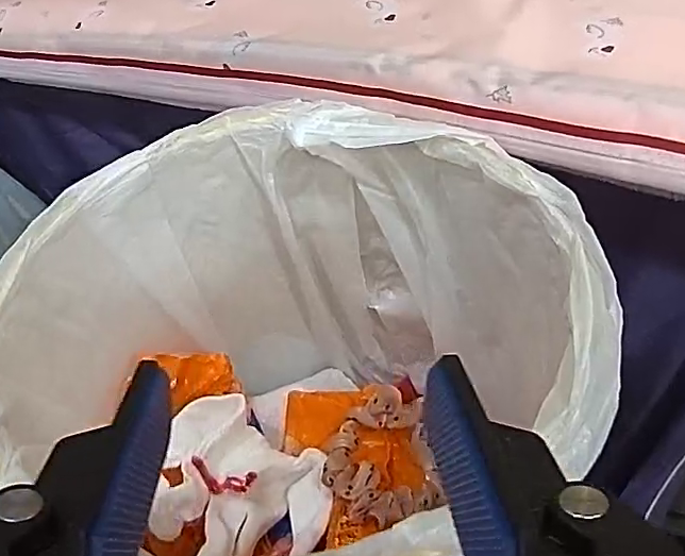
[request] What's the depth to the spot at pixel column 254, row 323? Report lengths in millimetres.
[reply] Close to 416mm.
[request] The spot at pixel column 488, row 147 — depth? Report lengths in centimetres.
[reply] That's 28.3cm.
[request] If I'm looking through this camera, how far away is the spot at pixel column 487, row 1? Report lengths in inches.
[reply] Approximately 13.3in.
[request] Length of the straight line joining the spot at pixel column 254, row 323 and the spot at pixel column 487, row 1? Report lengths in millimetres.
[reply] About 240mm.
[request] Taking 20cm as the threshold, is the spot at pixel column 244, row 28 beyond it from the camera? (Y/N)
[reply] Y.
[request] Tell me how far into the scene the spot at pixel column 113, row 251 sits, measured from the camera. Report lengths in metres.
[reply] Roughly 0.330m from the viewpoint.
